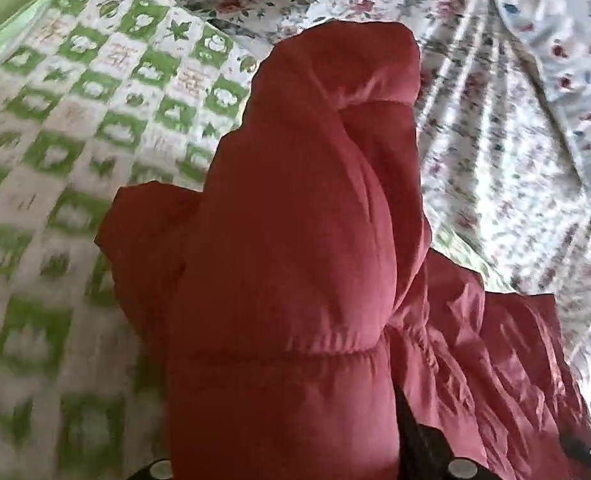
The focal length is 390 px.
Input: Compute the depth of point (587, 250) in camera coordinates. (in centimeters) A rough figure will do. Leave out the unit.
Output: 79
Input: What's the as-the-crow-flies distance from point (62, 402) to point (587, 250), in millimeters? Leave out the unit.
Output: 1060
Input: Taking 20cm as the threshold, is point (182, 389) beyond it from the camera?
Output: no
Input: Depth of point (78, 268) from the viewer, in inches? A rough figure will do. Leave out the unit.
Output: 8
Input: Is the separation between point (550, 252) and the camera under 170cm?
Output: yes
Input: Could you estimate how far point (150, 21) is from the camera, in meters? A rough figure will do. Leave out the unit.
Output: 0.34
